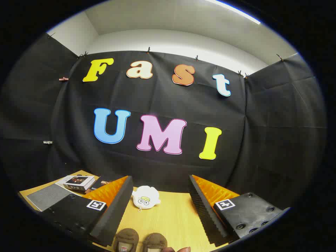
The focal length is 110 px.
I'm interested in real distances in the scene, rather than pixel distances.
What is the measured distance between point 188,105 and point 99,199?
3.092ft

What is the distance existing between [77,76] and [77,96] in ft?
1.096

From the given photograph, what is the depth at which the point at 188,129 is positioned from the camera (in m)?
0.913

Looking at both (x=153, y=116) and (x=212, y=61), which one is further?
(x=212, y=61)

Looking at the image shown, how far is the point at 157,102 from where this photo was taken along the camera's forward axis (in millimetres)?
912

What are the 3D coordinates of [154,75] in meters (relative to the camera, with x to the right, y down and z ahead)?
(-0.112, -0.521, 0.933)

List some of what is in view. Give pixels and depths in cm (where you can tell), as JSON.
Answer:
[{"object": "table", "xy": [174, 217]}, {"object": "small printed box", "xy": [79, 183], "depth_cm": 43.7}, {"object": "grey mat", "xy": [47, 196]}, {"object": "small white plush toy", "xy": [146, 197], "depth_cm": 48.1}]

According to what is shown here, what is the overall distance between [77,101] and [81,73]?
43.6 cm

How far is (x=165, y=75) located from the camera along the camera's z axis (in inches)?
37.30

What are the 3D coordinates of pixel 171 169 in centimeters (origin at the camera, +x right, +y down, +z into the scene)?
(3.5, 39.8, 85.7)

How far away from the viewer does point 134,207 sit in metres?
0.459

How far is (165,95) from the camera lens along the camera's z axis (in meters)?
0.925

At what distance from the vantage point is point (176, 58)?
3.245 ft

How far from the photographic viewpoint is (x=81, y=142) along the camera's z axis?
80.0 centimetres

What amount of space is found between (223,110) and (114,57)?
127.8 centimetres

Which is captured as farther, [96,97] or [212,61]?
[212,61]

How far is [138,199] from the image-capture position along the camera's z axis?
18.33 inches
